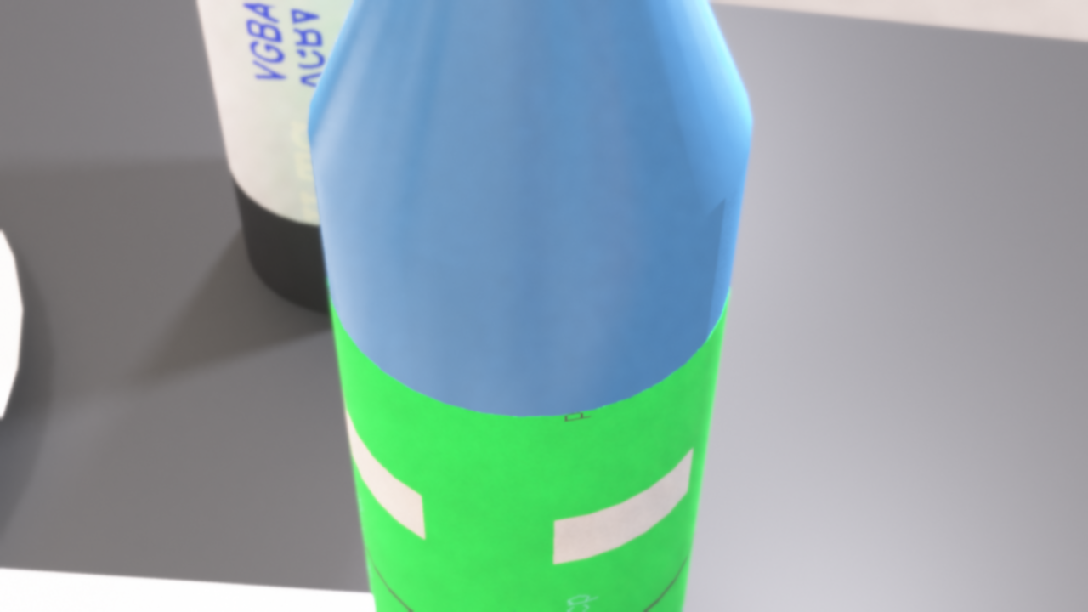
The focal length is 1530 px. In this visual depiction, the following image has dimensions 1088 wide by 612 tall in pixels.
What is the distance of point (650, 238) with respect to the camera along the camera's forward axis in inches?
9.46

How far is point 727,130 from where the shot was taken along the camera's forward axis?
0.248 m

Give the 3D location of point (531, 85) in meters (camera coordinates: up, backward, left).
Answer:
(0.032, -0.225, 0.002)

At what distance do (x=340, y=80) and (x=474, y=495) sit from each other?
0.083m

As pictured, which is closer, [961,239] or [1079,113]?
[961,239]

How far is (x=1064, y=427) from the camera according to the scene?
45.4 centimetres

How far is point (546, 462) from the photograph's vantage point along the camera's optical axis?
0.900 feet

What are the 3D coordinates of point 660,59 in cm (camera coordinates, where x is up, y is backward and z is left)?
(3.7, -23.2, -1.8)

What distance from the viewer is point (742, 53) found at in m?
0.571

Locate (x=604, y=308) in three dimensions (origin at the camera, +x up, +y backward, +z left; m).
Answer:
(0.000, -0.246, -0.010)

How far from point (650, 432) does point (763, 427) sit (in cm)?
18.1

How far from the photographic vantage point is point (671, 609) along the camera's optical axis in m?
0.346

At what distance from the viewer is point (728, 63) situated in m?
0.254

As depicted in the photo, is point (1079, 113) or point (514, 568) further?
point (1079, 113)

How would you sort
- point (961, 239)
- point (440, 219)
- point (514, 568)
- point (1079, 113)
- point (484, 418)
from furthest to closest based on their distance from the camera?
point (1079, 113) → point (961, 239) → point (514, 568) → point (484, 418) → point (440, 219)

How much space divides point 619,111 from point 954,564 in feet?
0.786

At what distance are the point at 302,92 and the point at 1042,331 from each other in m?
0.240

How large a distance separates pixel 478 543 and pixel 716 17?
33.9 centimetres

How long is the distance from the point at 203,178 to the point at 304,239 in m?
0.082

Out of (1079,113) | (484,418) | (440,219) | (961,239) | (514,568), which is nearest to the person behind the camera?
(440,219)

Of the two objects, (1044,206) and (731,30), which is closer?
(1044,206)

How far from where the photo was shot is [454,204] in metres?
0.235

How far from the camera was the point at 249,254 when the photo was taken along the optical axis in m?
0.492
